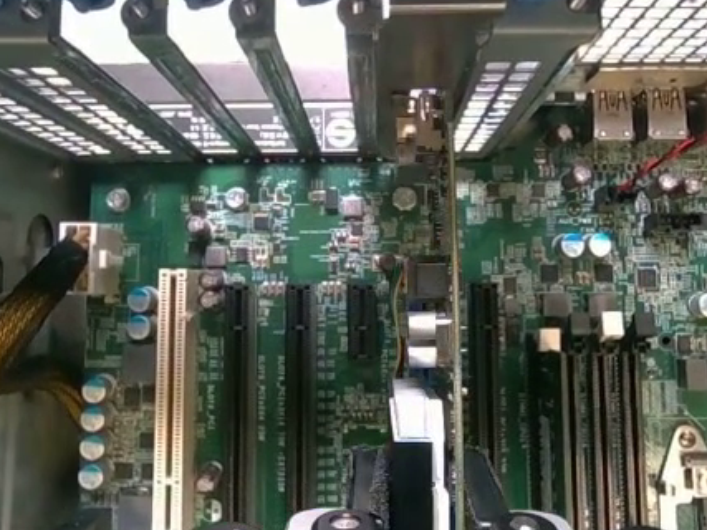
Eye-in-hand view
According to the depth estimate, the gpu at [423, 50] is 0.128 m from the camera.
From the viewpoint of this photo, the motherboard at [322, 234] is 0.227 m away.
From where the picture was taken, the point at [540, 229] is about 0.224 m away.
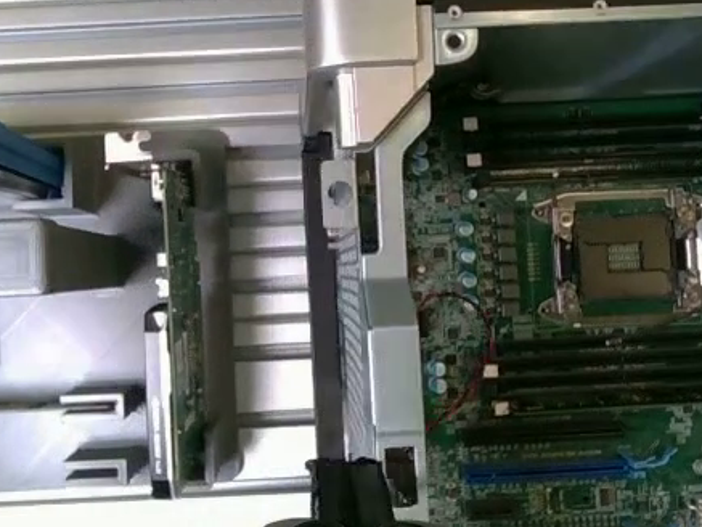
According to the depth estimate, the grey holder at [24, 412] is 0.356 m from the camera.
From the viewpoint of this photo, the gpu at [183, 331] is 0.309 m away.
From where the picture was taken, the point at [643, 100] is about 0.373 m away.
